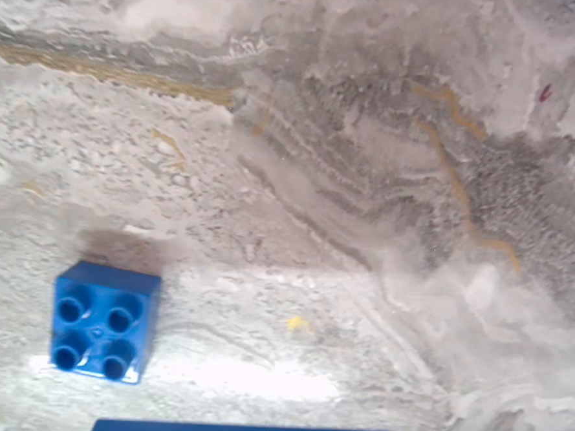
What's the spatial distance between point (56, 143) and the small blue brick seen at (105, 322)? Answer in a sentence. The Euclidean distance from point (56, 143) to the small blue brick seen at (105, 322) measures 60 millimeters.
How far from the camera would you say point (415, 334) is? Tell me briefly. Along the camera's viewing axis, point (415, 334) is 165 millimeters out.
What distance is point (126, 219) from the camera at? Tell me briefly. Point (126, 219) sits 150 millimeters from the camera.
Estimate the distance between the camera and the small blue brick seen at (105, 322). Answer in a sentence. The small blue brick seen at (105, 322) appears at a camera distance of 131 millimeters.
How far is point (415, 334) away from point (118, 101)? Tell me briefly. The distance of point (415, 334) from point (118, 101) is about 131 millimeters.
